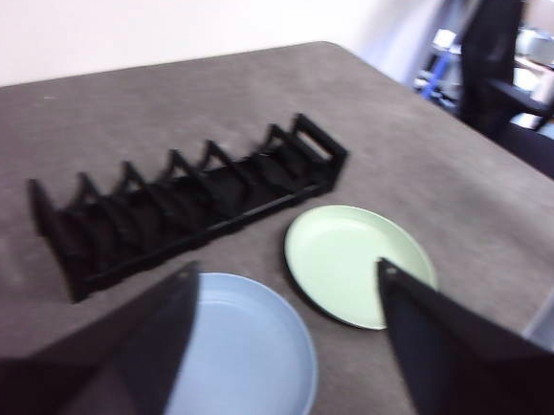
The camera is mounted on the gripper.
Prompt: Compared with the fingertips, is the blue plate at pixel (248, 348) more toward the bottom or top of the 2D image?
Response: The blue plate at pixel (248, 348) is nearer the bottom of the 2D image than the fingertips.

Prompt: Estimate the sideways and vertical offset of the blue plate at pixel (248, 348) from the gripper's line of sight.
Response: Roughly 1.7 inches left and 9.8 inches down.

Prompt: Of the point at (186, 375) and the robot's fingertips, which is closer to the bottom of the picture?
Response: The point at (186, 375) is closer to the bottom edge than the robot's fingertips.

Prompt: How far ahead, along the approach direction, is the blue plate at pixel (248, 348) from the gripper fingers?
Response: 10.0 inches or so.

